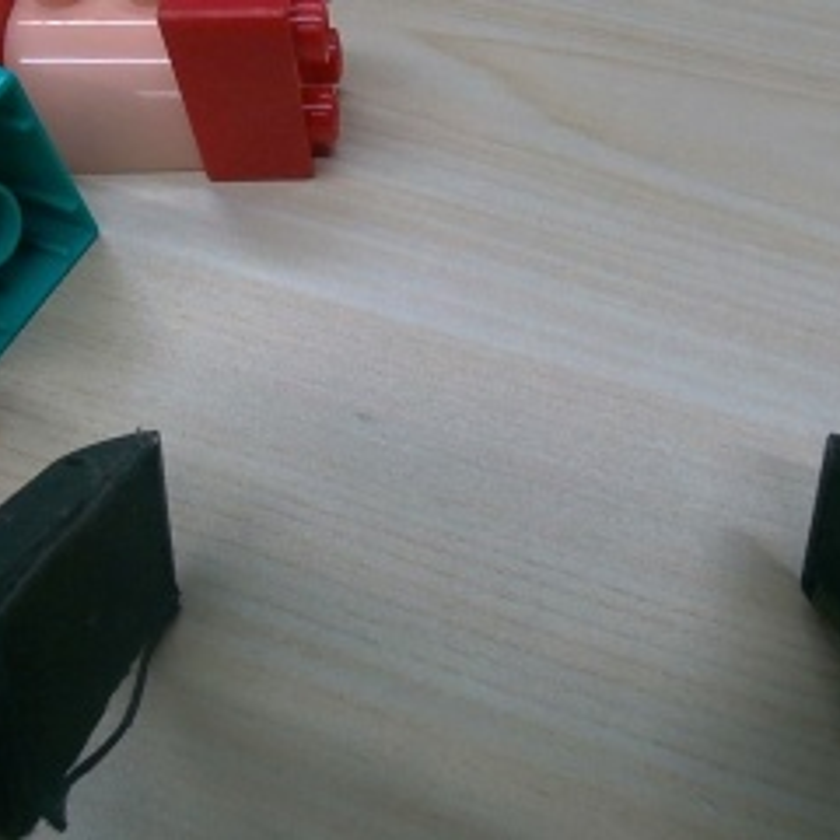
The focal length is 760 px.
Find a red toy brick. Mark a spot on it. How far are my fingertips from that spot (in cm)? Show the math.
Where the fingertips would meet: at (482, 463), depth: about 11.2 cm
Red toy brick: at (257, 47), depth: about 11.3 cm
Forward = object depth - fingertip depth = 11.3 - 11.2 = 0.1 cm
Right of the fingertips: about -3.3 cm
Down from the fingertips: about -6.2 cm
Total distance = sqrt(forward^2 + right^2 + down^2) = sqrt(0.1^2 + (-3.3)^2 + (-6.2)^2) = 7.0 cm
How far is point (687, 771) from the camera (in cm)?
9.1
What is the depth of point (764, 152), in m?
0.140
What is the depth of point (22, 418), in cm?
11.4
